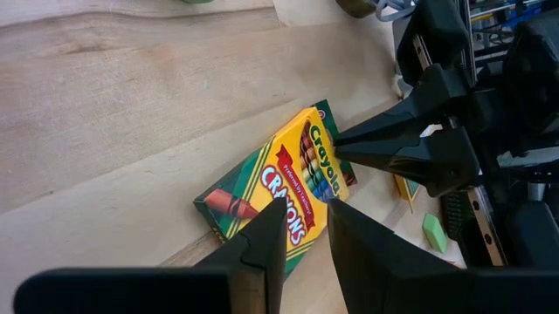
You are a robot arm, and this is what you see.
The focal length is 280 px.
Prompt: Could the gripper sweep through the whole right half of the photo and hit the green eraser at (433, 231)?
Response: Yes.

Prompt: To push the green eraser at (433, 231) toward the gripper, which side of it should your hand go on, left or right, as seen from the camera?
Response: Right.

